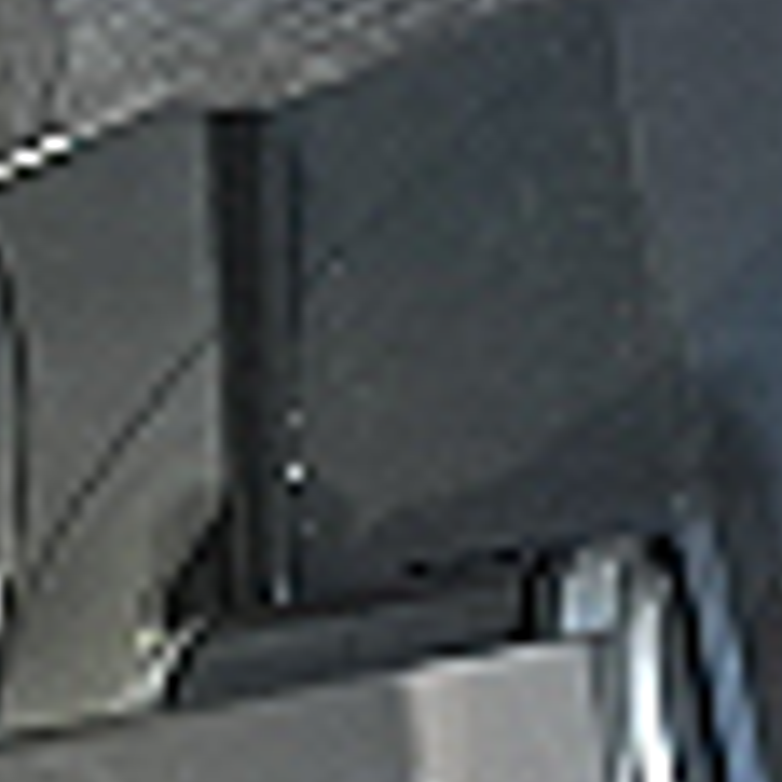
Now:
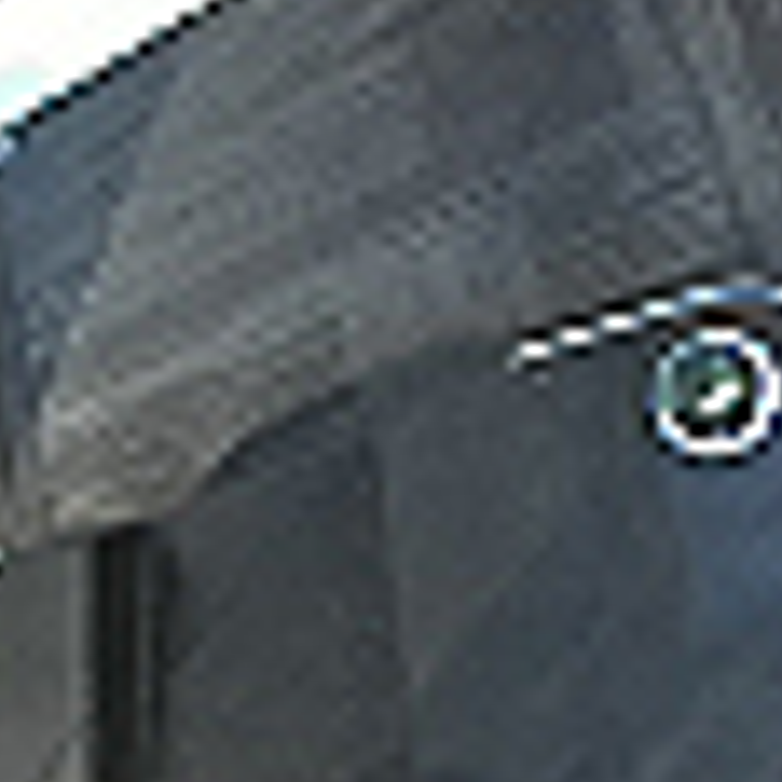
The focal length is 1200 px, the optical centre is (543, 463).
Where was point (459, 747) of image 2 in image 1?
[742, 337]
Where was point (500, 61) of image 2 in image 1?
out of view
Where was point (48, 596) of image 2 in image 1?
[152, 180]
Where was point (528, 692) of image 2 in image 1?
out of view
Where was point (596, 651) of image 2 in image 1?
out of view
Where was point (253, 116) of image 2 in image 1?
out of view
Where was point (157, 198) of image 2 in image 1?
out of view
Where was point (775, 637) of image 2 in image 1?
out of view
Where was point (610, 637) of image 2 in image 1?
out of view
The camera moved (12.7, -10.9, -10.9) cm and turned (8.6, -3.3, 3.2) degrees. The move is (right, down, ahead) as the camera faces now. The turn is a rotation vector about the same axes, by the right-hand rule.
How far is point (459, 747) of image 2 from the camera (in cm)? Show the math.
Same point in image 1: (742, 337)
Lens distortion: small
Corrected for the turn = (742, 337) rotated by (-8.6, 3.3, -3.2) degrees = (810, 504)
Shift in x = 810 - 459 = 351 px
Pixels from centre = 810 - 543 = 267 px
Depth = (focal length · move right - pixels from centre · move ahead) / shift = (1200 · 12.7 - 267 · (-10.9)) / 351 = (15240 - (-2910.3)) / 351 = 18150.3 / 351 = 51.7 cm
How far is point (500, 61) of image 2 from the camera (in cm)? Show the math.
Same point in image 1: out of view, so can't triangulate
Depth ≈ 92.1 cm
